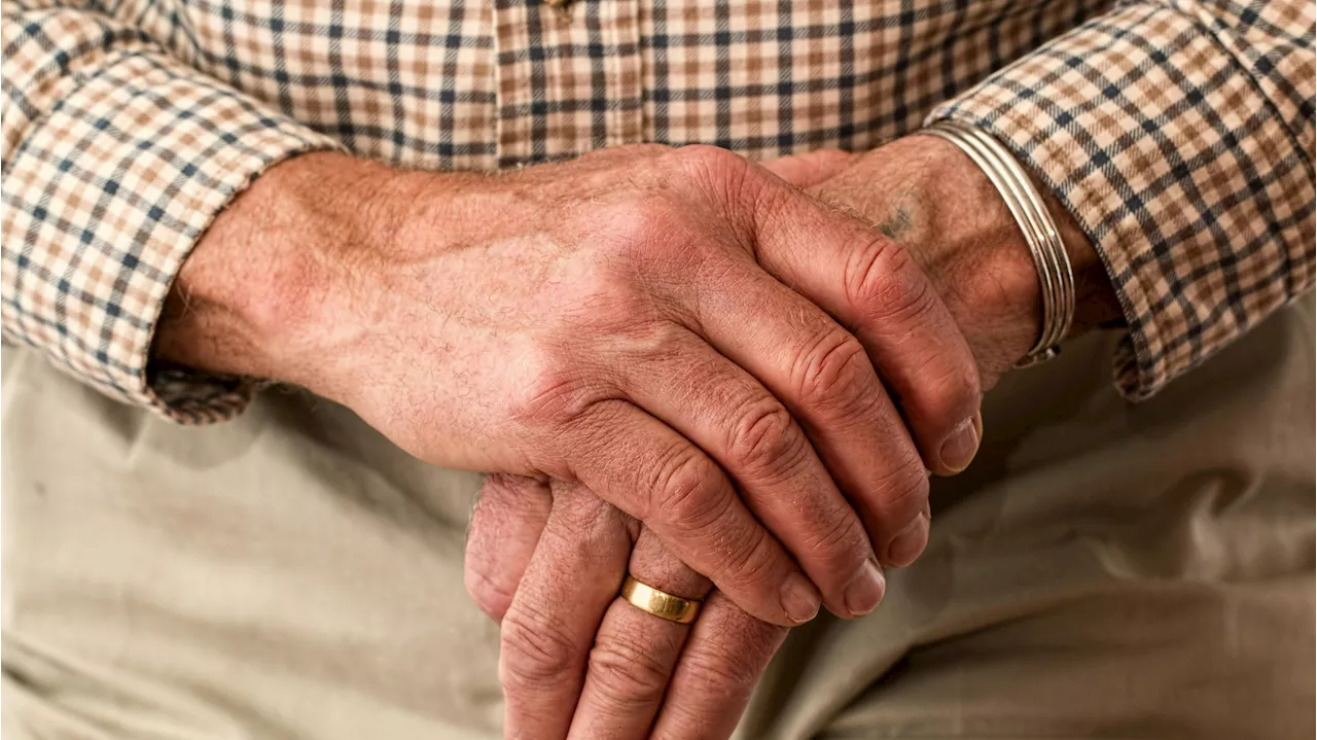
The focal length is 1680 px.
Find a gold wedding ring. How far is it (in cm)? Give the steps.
Location: (659, 602)
Edge pixels: (621, 588), (695, 615)
Span in pixels = sqrt((695 - 621)^2 + (615 - 588)^2) = 79 px
Real span: about 2.1 cm
Depth = focal length * real span / span in pixels = 1680 * 2.1 / 79 = 44.7 cm
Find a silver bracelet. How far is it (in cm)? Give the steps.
Location: (1030, 227)
Edge pixels: (974, 128), (1067, 333)
Span in pixels = sqrt((1067 - 974)^2 + (333 - 128)^2) = 225 px
Real span: about 6.4 cm
Depth = focal length * real span / span in pixels = 1680 * 6.4 / 225 = 47.8 cm
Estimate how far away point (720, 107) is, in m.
0.517
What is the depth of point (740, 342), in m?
0.441
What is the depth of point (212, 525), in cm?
53.4
